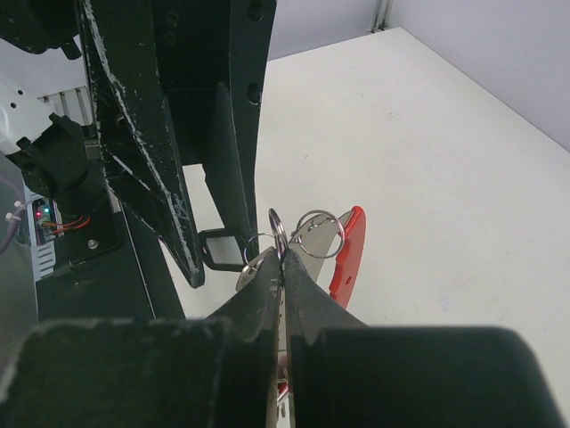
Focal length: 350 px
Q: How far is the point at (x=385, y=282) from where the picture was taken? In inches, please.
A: About 18.2 inches
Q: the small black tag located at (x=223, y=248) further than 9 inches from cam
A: No
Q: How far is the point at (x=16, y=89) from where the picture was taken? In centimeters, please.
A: About 38.1 centimeters
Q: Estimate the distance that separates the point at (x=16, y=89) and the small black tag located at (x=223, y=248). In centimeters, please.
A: About 37.6 centimeters
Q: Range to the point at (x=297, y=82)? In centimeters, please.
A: About 71.9 centimeters
